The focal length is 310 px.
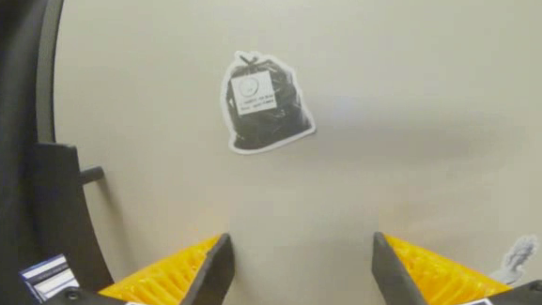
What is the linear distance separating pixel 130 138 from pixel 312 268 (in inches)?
4.22

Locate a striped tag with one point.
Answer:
(48, 278)

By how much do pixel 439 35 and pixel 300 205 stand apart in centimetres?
10.4

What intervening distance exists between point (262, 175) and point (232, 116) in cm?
3.0

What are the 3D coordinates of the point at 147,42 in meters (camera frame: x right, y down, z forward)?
(-0.060, -0.056, 0.128)

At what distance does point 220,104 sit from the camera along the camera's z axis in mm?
126

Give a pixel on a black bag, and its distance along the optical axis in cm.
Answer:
[264, 103], 12.4 cm

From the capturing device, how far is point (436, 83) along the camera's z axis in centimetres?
11.3

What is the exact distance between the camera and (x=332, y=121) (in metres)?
0.121

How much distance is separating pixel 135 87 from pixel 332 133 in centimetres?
9.2

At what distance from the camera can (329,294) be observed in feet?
0.431

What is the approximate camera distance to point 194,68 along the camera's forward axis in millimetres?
126

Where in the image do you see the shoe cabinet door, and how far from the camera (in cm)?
[360, 47], 11.5 cm

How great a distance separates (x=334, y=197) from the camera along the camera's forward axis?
0.125 metres

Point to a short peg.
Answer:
(93, 175)

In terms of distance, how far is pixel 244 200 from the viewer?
0.131 metres

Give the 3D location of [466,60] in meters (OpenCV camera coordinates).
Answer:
(0.085, -0.044, 0.109)

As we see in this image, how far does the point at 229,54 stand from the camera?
123 mm
